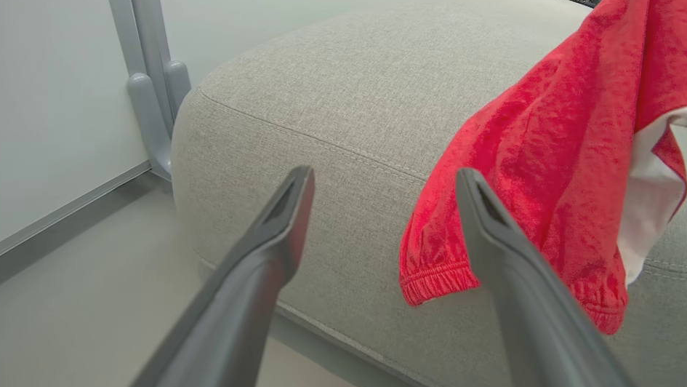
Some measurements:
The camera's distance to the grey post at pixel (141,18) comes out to 56.6 centimetres.
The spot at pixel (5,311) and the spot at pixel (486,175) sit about 67.9 centimetres from each other.
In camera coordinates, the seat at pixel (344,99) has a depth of 33.7 centimetres.
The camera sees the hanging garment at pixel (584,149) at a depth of 17.9 centimetres.
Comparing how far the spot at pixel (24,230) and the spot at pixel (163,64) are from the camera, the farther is the spot at pixel (163,64).
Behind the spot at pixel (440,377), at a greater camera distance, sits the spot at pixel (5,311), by 17.5 centimetres.
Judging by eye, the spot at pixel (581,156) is 18.0 centimetres from the camera.
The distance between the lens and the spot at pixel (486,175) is 21.8 centimetres.
